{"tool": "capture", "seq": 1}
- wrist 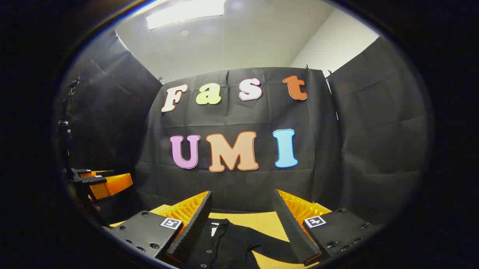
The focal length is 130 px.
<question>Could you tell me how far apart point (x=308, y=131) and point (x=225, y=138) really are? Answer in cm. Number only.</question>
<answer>60.4</answer>
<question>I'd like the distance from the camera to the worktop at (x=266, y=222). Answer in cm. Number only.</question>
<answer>54.2</answer>
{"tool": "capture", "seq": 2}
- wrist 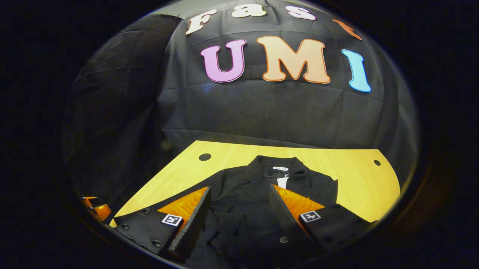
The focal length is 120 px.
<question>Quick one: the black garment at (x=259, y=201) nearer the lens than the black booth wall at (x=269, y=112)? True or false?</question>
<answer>True</answer>
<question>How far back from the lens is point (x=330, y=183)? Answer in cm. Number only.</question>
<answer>29.0</answer>
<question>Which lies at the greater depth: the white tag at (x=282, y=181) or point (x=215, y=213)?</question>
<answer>white tag at (x=282, y=181)</answer>
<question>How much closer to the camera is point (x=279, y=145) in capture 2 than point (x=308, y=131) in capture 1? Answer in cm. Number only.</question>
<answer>15.0</answer>
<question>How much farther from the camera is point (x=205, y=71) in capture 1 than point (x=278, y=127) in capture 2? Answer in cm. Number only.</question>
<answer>152.0</answer>
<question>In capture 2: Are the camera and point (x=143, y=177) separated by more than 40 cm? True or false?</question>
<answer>True</answer>
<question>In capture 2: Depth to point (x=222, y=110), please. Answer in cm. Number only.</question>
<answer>71.2</answer>
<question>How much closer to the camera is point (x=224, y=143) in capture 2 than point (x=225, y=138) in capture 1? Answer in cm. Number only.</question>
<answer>28.8</answer>
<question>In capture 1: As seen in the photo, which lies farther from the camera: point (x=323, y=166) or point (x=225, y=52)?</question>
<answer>point (x=225, y=52)</answer>
